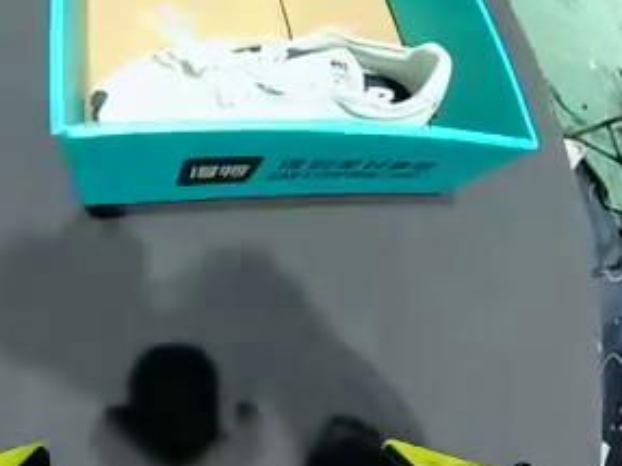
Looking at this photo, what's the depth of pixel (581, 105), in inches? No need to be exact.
Pixel (581, 105) sits about 76 in away.
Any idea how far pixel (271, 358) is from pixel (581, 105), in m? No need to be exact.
Approximately 2.24 m.
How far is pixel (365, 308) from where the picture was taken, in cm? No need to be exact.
I'd say 42 cm.
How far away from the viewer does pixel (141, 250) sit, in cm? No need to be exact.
Approximately 36 cm.
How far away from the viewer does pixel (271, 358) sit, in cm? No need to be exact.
Maybe 38 cm.
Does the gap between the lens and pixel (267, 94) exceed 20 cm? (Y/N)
Y
